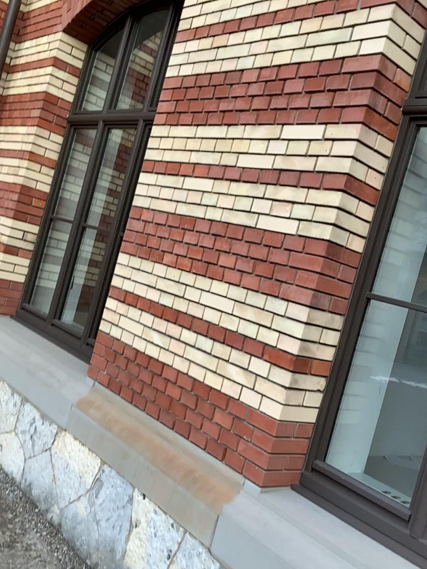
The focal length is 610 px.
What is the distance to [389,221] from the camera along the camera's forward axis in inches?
106

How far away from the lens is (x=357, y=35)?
2580mm

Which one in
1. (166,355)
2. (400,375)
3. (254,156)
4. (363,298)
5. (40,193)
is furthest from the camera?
(40,193)

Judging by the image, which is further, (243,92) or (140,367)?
(140,367)

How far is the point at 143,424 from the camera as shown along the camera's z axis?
3131 mm

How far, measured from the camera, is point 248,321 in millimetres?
2754

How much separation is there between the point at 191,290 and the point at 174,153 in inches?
33.0

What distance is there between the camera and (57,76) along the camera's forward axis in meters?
5.00

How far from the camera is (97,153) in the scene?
14.9 ft

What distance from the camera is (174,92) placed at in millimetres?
3469

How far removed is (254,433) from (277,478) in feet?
0.68

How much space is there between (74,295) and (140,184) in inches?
51.8

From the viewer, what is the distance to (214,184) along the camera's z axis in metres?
3.07

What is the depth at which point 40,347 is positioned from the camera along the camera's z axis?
4.28 metres

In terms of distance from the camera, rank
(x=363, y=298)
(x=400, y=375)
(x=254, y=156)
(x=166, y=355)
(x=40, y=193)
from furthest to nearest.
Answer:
(x=40, y=193) > (x=400, y=375) > (x=166, y=355) > (x=254, y=156) > (x=363, y=298)

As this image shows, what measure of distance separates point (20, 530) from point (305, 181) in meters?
2.38

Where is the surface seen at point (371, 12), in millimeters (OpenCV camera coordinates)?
(674, -1156, 2564)

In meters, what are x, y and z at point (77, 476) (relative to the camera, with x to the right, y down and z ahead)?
(-0.75, 1.06, 3.39)

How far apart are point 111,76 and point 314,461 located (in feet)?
10.9

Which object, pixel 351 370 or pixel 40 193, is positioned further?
pixel 40 193

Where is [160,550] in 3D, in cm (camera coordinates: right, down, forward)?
(-24, 120, 275)

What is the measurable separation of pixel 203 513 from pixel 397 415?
2386 millimetres

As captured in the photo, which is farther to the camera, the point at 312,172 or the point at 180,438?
the point at 180,438
